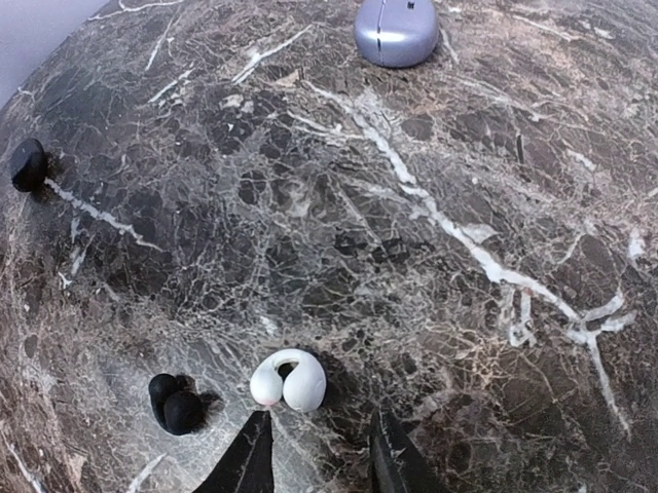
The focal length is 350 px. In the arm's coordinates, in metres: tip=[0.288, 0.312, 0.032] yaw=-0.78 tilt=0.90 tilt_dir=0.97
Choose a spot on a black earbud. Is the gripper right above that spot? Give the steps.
Black earbud: at (179, 410)
Where the gripper would land: (335, 420)
Error right in the image ≈ -0.057 m
Error up in the image ≈ 0.000 m
Image right, in the arm's axes = (cos(yaw), sin(yaw)) = (cos(-0.78), sin(-0.78)) = (0.711, -0.703)
Image up, in the arm's axes = (-sin(yaw), cos(yaw)) = (0.703, 0.711)
Move = error right × image right + error up × image up = -0.057 × (0.711, -0.703) + 0.000 × (0.703, 0.711) = (-0.041, 0.040) m
New position = tip + move = (0.288, 0.312) + (-0.041, 0.040) = (0.247, 0.352) m
Distance to move = √((-0.041)² + 0.040²) = 0.057 m
Lined up (within 0.02 m)? 0.057 ≥ 0.02, so no
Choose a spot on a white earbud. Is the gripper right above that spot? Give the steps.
White earbud: at (302, 389)
Where the gripper would land: (335, 420)
Error right in the image ≈ -0.008 m
Error up in the image ≈ 0.011 m
Image right, in the arm's axes = (cos(yaw), sin(yaw)) = (cos(-0.78), sin(-0.78)) = (0.711, -0.703)
Image up, in the arm's axes = (-sin(yaw), cos(yaw)) = (0.703, 0.711)
Move = error right × image right + error up × image up = -0.008 × (0.711, -0.703) + 0.011 × (0.703, 0.711) = (0.002, 0.013) m
New position = tip + move = (0.288, 0.312) + (0.002, 0.013) = (0.290, 0.325) m
Distance to move = √(0.002² + 0.013²) = 0.013 m
Lined up (within 0.02 m)? 0.013 < 0.02, so yes
